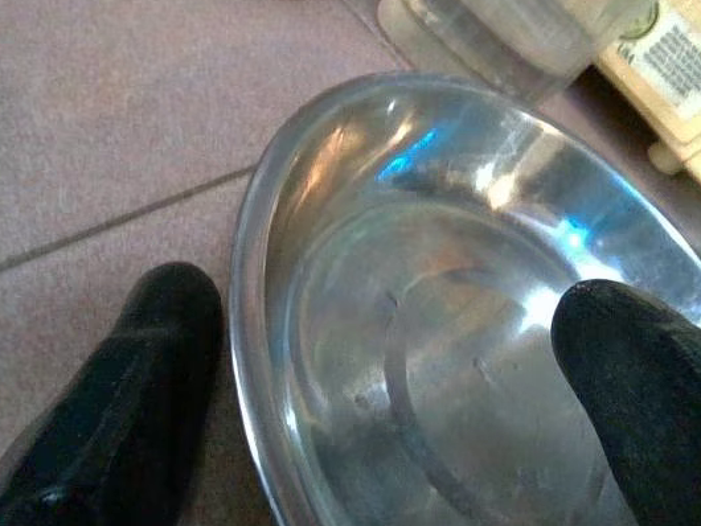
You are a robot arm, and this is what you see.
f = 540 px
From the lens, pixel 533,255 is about 0.166 m away.
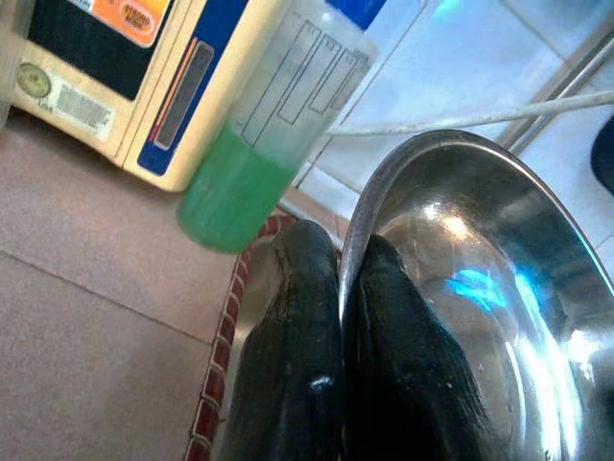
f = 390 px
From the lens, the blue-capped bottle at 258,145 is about 0.237 m away.
